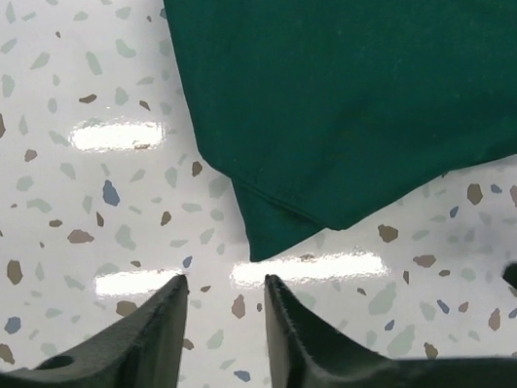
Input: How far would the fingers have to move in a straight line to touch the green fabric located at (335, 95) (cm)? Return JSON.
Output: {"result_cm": 17.1}
